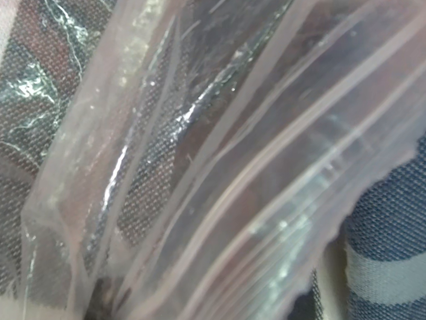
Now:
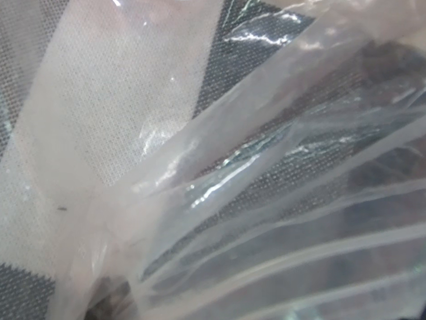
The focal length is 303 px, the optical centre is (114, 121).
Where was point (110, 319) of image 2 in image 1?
on the gripper
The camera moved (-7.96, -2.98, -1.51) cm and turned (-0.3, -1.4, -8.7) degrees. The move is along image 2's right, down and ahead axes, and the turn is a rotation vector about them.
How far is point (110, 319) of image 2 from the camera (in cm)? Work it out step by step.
In image 1: it moves with the camera, so can't triangulate
Depth by eye ≈ 7.5 cm
